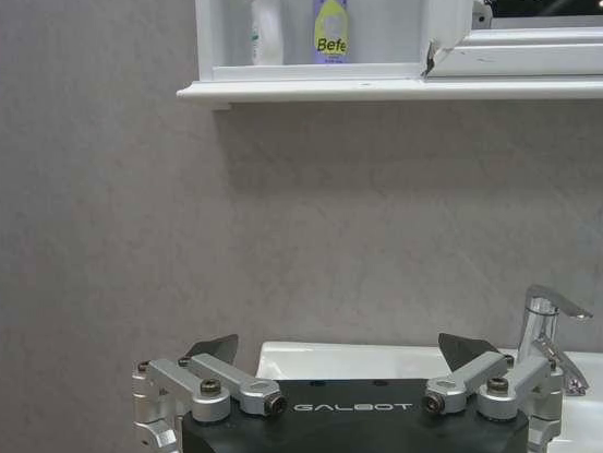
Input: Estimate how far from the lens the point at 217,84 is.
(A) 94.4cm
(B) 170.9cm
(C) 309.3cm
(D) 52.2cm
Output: D
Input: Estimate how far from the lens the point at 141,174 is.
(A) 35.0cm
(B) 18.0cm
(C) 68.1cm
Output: C
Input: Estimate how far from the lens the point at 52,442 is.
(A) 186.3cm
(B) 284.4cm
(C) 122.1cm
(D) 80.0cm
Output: D
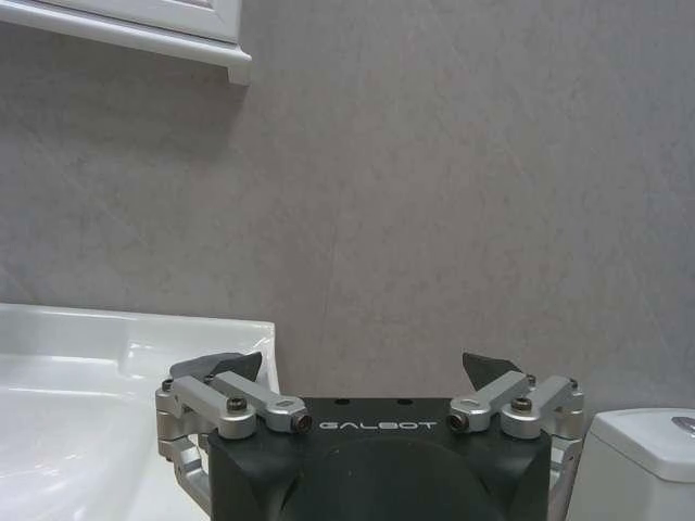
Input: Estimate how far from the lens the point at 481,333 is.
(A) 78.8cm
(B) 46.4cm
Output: A
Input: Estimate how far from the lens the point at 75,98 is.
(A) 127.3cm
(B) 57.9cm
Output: B
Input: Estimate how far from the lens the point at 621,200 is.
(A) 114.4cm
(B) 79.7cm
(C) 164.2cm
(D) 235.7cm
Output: B
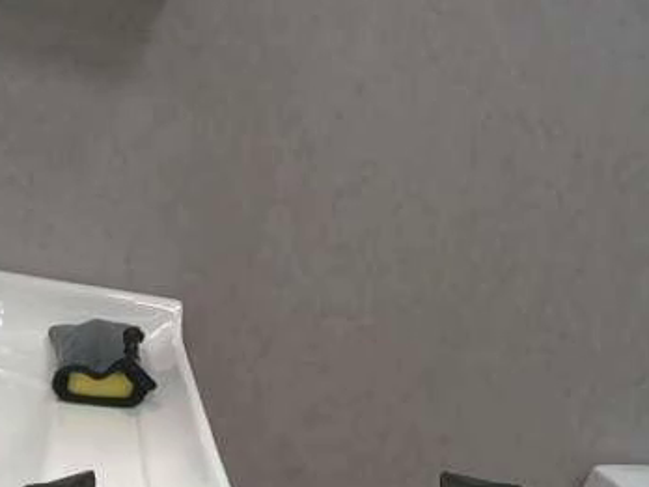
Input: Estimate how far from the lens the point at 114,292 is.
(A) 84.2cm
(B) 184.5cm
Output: A
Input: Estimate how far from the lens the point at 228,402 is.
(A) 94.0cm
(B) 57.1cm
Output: A
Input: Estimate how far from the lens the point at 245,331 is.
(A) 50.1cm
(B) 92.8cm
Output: B
